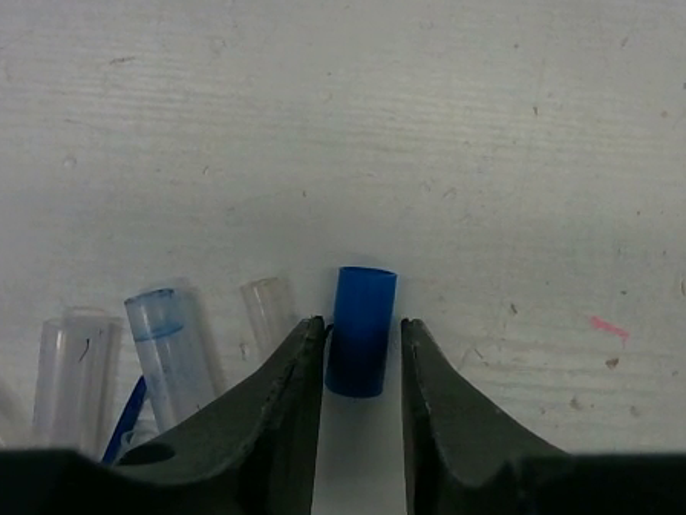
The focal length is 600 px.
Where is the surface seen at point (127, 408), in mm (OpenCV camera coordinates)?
(-55, 39, 160)

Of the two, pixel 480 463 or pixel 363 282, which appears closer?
pixel 480 463

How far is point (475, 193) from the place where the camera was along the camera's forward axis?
15.7 centimetres

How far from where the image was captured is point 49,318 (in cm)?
16.0

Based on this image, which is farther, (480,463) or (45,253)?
(45,253)

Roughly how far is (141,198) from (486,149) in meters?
0.090

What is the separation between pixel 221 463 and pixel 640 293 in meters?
0.132

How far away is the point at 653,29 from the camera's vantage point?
0.504 ft

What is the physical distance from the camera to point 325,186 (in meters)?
0.157

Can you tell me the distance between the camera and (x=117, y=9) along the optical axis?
0.501 ft

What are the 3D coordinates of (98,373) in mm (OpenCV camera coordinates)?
(-62, 29, 160)

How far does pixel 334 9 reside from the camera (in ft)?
0.502

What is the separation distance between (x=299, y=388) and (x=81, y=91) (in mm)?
100

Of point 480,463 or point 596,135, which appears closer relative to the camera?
point 480,463

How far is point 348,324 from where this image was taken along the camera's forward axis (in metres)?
0.149

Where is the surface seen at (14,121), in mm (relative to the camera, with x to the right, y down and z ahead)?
(-81, -34, 155)

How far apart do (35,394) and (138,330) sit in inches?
1.26

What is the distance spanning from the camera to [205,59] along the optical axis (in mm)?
154

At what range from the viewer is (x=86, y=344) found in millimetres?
160

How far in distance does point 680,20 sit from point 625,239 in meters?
0.063

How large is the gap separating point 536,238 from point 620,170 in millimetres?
30
